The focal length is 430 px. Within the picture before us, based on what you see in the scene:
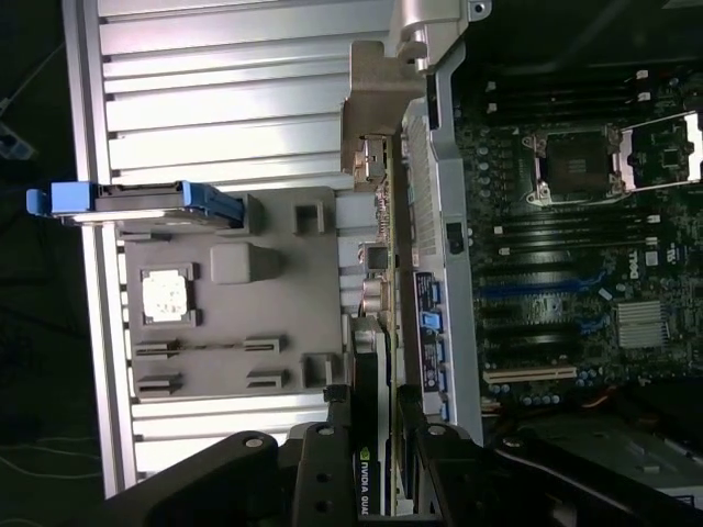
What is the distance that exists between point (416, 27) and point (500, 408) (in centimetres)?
32.0

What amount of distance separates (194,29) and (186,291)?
0.896ft

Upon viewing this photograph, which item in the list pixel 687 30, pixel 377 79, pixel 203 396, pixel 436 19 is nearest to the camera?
pixel 377 79

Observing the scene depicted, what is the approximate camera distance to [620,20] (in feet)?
1.090

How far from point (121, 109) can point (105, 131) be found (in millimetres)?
28

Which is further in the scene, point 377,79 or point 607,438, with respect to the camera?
point 607,438

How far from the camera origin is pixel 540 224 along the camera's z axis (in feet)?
1.376

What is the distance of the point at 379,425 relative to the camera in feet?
0.463

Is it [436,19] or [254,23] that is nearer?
[436,19]

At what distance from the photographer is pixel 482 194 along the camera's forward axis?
1.365 ft

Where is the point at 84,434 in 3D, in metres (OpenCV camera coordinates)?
(-0.814, 0.505, 1.306)

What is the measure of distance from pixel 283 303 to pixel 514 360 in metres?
0.237

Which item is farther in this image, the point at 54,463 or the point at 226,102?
the point at 54,463

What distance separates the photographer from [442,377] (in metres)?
0.296

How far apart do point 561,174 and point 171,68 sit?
41.0 centimetres

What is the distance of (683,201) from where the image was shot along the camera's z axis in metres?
0.417

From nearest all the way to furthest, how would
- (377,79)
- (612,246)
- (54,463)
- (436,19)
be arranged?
(377,79) → (436,19) → (612,246) → (54,463)

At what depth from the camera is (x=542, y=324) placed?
423 millimetres

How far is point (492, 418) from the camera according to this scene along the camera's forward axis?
392 millimetres

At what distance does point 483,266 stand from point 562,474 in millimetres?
349

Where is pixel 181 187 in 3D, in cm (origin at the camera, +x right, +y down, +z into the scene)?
(-11.5, -5.6, 29.3)

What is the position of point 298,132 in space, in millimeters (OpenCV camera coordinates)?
(-54, -141, 444)

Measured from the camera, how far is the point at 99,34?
45.3cm
